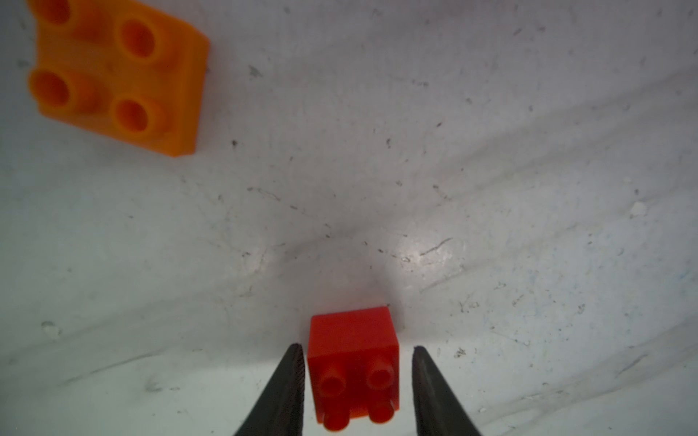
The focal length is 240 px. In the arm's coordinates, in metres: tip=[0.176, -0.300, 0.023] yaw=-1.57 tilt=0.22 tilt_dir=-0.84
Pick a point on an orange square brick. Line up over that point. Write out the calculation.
Orange square brick: pixel (117, 75)
Where the gripper would land: (361, 357)
Gap right in the picture ≈ -0.058 m
Gap up in the picture ≈ 0.090 m
Picture right, in the arm's axes = (cos(yaw), sin(yaw)) = (cos(-1.57), sin(-1.57)) = (0.001, -1.000)
Picture up, in the arm's axes = (-sin(yaw), cos(yaw)) = (1.000, 0.001)
Move = gap right * picture right + gap up * picture up = -0.058 * (0.001, -1.000) + 0.090 * (1.000, 0.001) = (0.090, 0.058) m
Goal = tip + move = (0.176, -0.300) + (0.090, 0.058) = (0.266, -0.242) m
Length of the move = sqrt(0.090^2 + 0.058^2) = 0.107 m
Lined up before moving (within 0.02 m)? 0.107 >= 0.02, so no
